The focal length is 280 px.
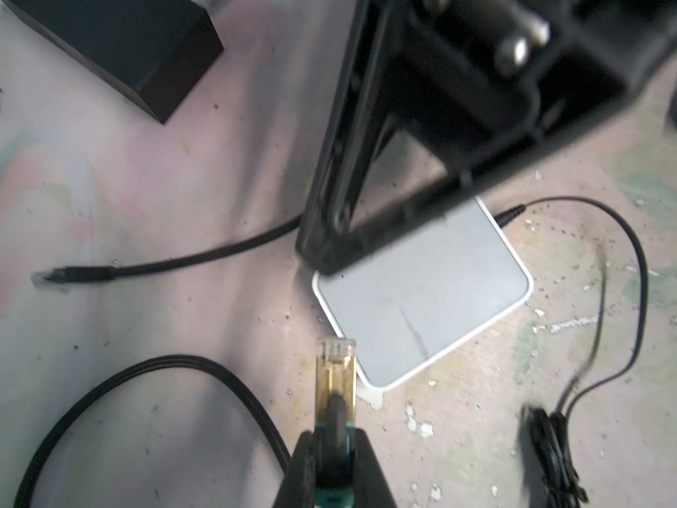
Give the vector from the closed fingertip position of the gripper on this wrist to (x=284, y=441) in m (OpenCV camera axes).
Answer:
(-0.028, 0.043, 0.066)

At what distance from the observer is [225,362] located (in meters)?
0.165

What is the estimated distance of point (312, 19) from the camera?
0.218 metres

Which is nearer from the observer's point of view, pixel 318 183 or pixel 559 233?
pixel 318 183

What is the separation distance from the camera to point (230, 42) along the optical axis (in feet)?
0.701

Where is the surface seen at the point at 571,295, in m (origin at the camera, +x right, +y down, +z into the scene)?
(0.141, 0.024, 0.175)

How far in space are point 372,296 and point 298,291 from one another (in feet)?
0.161

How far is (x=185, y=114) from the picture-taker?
201 mm

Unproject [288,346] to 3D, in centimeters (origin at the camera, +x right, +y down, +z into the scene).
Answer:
(-3.1, 5.2, 16.7)

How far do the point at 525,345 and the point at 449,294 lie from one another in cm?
6.2

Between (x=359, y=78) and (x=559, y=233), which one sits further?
(x=559, y=233)

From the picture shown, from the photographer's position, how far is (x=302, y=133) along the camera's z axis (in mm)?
198

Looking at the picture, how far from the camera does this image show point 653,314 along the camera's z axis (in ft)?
0.567

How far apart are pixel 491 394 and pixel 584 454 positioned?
59mm

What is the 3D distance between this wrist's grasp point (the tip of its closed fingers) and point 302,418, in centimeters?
7.7

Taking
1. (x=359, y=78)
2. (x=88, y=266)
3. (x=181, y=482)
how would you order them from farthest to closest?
(x=88, y=266), (x=181, y=482), (x=359, y=78)

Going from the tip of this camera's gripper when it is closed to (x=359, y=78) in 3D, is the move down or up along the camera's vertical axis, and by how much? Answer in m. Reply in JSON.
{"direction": "up", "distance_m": 0.100}

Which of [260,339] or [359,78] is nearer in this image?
[359,78]

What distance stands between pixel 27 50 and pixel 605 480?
0.459 meters

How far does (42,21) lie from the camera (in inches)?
7.31

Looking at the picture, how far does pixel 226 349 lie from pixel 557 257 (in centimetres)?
21.0

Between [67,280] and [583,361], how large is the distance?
318 mm

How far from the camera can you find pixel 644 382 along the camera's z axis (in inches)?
6.47

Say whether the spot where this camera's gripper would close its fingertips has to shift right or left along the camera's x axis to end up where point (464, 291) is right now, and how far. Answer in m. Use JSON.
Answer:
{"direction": "right", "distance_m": 0.070}

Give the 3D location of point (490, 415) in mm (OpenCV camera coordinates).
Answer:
(87, 87, 159)

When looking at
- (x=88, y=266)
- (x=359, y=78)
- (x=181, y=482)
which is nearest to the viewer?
(x=359, y=78)

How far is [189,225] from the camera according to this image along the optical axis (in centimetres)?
18.4
